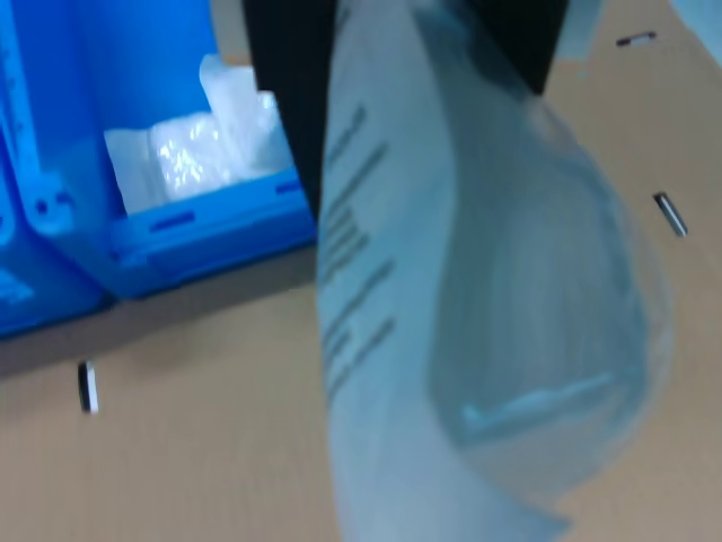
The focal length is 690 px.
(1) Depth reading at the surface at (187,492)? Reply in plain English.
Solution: 12.6 inches, roughly.
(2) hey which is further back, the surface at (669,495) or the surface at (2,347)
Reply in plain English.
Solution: My answer is the surface at (2,347).
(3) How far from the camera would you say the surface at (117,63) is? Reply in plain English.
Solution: I'd say 16.3 inches.
